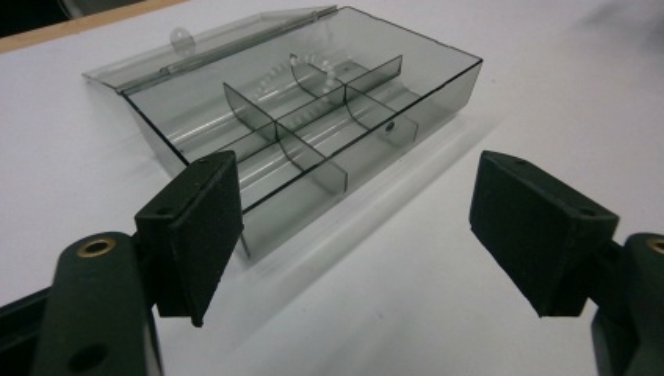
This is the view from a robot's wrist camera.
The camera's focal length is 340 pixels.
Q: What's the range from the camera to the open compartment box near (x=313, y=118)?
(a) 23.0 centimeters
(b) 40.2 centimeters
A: (a)
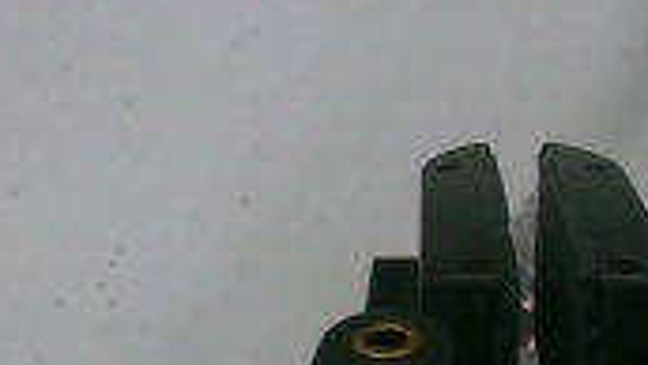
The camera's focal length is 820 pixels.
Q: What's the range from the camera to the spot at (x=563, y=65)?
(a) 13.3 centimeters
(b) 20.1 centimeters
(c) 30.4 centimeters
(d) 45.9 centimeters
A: (b)
